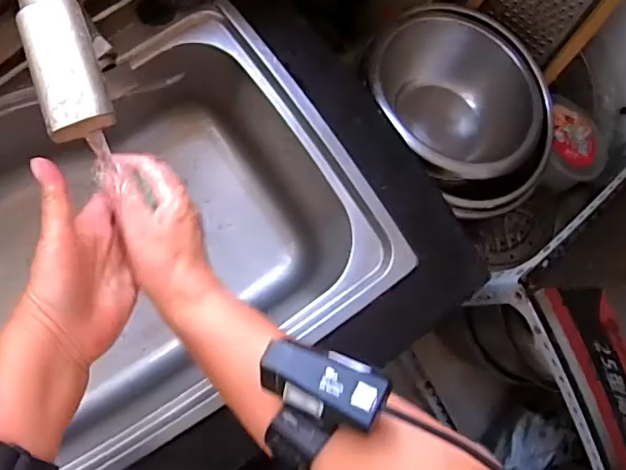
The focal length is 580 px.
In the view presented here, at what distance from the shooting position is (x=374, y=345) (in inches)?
23.20

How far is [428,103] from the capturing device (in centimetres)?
81.6

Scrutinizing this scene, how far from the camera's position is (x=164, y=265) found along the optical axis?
1.212ft

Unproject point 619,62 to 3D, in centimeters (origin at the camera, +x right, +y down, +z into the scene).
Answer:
(48.6, -25.8, 76.9)

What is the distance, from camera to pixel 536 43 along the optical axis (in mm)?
796

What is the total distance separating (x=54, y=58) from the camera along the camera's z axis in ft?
0.71

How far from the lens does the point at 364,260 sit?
0.59 meters

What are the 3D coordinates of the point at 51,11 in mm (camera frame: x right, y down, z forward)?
(-109, -101, 222)

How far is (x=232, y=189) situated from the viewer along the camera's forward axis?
74.0 centimetres

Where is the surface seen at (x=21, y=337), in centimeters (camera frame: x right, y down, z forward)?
(-16.3, 5.8, 29.4)

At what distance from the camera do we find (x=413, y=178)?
597 mm

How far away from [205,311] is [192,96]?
16.43 inches

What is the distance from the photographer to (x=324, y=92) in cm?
59.3
